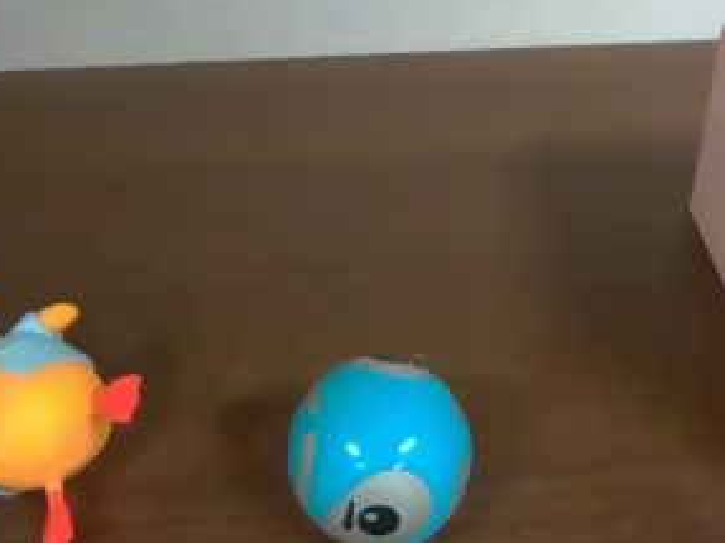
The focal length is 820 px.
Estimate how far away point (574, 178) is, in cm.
46.3
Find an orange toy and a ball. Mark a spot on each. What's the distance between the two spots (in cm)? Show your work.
Orange toy: pixel (18, 387), depth ~ 27.3 cm
Ball: pixel (377, 425), depth ~ 24.4 cm
Gap across the image ~ 12.0 cm
Depth gap = 27.3 - 24.4 = 2.9 cm
Total distance = sqrt(gap across the image**2 + depth gap**2) = sqrt(12.0**2 + 2.9**2) = 12.3 cm
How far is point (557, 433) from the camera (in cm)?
30.7
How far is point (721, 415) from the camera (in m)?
0.31
